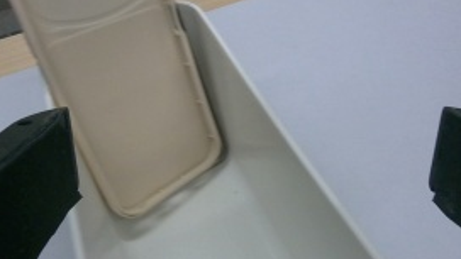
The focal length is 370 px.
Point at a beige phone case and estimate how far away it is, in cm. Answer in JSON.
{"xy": [97, 17], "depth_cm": 20.1}
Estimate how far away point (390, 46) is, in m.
0.340
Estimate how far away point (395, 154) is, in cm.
26.0
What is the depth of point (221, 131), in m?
0.257
